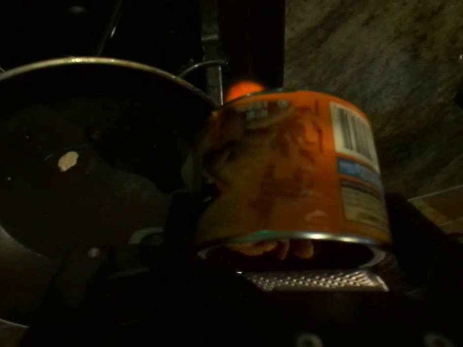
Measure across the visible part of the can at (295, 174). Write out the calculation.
Real span ≈ 6.6 cm
Edges: (203, 173), (379, 176)
Span in pixels = √((379 − 203)² + (176 − 173)²) = 176 px
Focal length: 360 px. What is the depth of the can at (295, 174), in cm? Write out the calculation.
Depth = focal length × real span ÷ span in pixels = 360 × 6.6 ÷ 176 = 13.5 cm
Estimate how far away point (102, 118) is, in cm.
23.1
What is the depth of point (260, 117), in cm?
13.5
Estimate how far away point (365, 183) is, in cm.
12.9
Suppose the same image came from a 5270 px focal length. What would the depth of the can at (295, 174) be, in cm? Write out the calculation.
Depth = focal length × real span ÷ span in pixels = 5270 × 6.6 ÷ 176 = 197.6 cm
